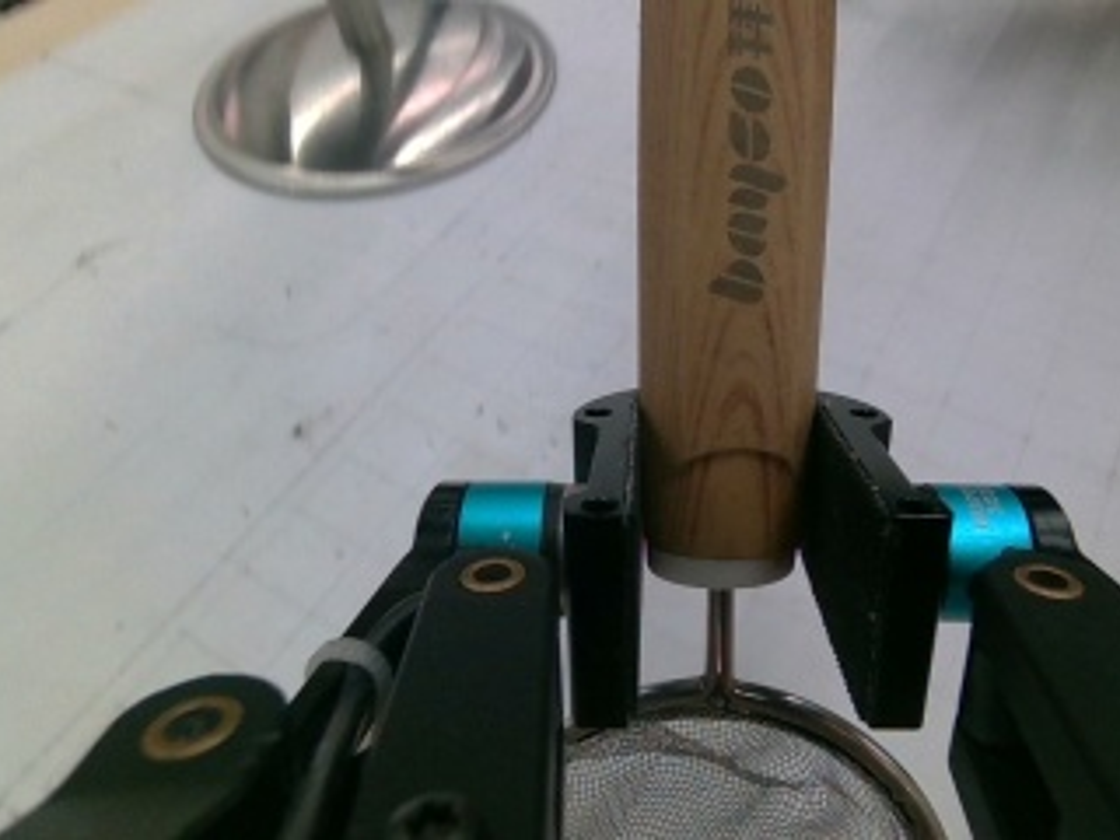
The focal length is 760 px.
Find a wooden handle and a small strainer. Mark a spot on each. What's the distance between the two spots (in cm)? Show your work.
Wooden handle: pixel (736, 54), depth ≈ 7.8 cm
Small strainer: pixel (736, 761), depth ≈ 9.5 cm
Difference across the image ≈ 8.1 cm
Depth difference = 9.5 - 7.8 = 1.7 cm
Total distance = √(difference across the image² + depth difference²) = √(8.1² + 1.7²) = 8.3 cm
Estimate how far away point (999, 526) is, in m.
0.071
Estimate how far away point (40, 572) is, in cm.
19.9
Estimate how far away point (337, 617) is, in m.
0.191
